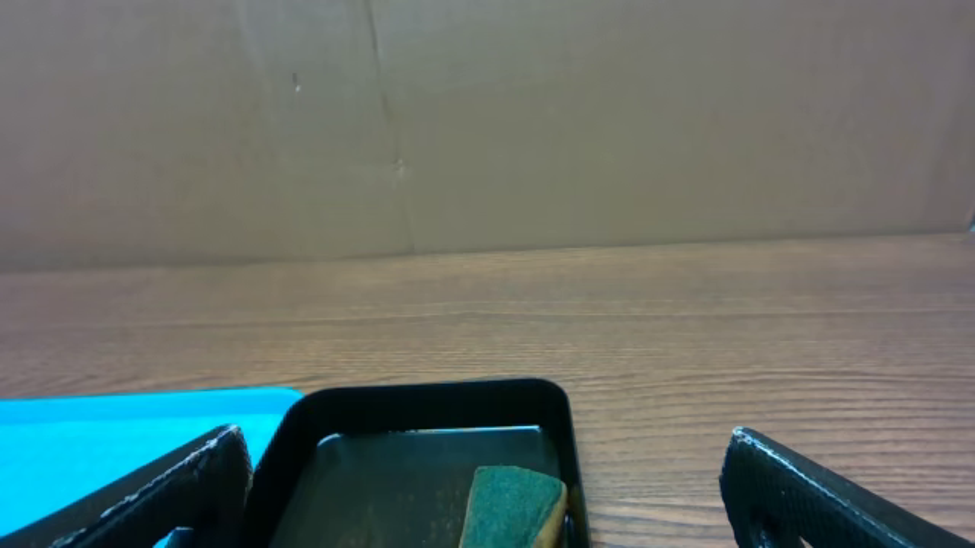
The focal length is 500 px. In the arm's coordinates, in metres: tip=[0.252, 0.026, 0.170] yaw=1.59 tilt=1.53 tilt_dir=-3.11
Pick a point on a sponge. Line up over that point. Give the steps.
Sponge: pixel (511, 510)
Spot straight below the gripper: below the image
Gap right in the image ≈ -0.001 m
Gap up in the image ≈ 0.105 m
Image right, in the arm's axes = (cos(yaw), sin(yaw)) = (cos(1.59), sin(1.59)) = (-0.019, 1.000)
Image up, in the arm's axes = (-sin(yaw), cos(yaw)) = (-1.000, -0.019)
Move = gap right × image right + gap up × image up = -0.001 × (-0.019, 1.000) + 0.105 × (-1.000, -0.019) = (-0.105, -0.003) m
Goal = tip + move = (0.252, 0.026) + (-0.105, -0.003) = (0.147, 0.023) m
Distance to move = √((-0.105)² + (-0.003)²) = 0.105 m
Lined up before moving (within 0.02 m)? 0.105 ≥ 0.02, so no
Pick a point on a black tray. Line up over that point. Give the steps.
Black tray: pixel (428, 399)
Spot straight below the gripper: below the image
Gap right in the image ≈ -0.055 m
Gap up in the image ≈ 0.197 m
Image right, in the arm's axes = (cos(yaw), sin(yaw)) = (cos(1.59), sin(1.59)) = (-0.019, 1.000)
Image up, in the arm's axes = (-sin(yaw), cos(yaw)) = (-1.000, -0.019)
Move = gap right × image right + gap up × image up = -0.055 × (-0.019, 1.000) + 0.197 × (-1.000, -0.019) = (-0.196, -0.059) m
Goal = tip + move = (0.252, 0.026) + (-0.196, -0.059) = (0.056, -0.033) m
Distance to move = √((-0.196)² + (-0.059)²) = 0.205 m
Lined up before moving (within 0.02 m)? 0.205 ≥ 0.02, so no
